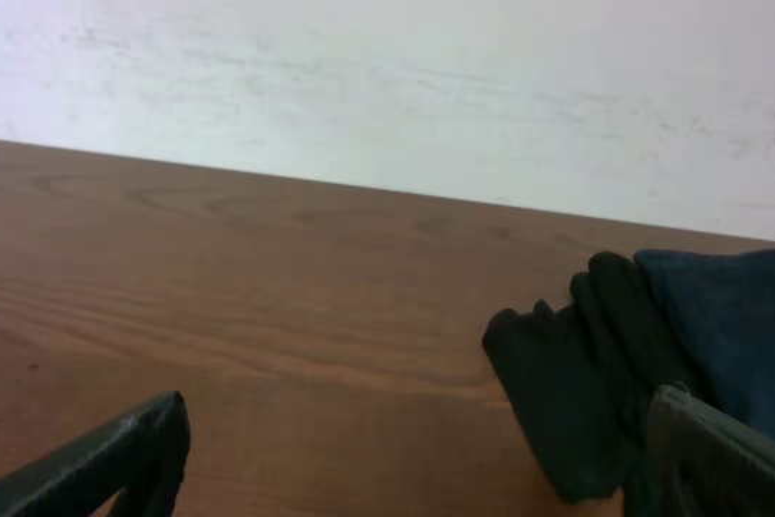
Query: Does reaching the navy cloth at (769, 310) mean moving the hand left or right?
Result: Easy: right.
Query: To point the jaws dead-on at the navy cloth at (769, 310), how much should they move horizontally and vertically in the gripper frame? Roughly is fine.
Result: Go 27 centimetres right and 11 centimetres down.
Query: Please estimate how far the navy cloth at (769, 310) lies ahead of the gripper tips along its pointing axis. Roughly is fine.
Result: About 23 centimetres.
